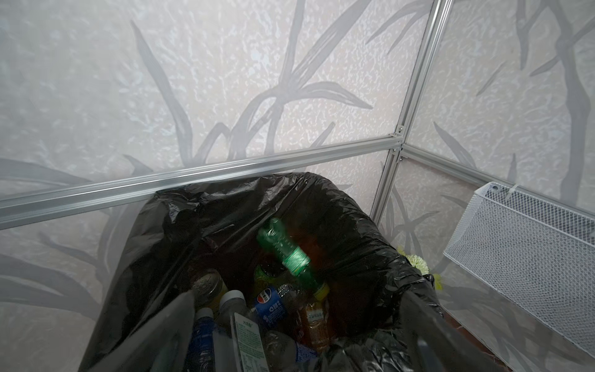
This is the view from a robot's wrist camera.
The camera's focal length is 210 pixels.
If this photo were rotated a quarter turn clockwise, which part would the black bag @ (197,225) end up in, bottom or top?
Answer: top
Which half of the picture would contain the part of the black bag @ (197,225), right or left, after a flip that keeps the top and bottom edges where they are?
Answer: right
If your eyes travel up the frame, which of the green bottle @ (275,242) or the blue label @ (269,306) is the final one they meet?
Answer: the green bottle
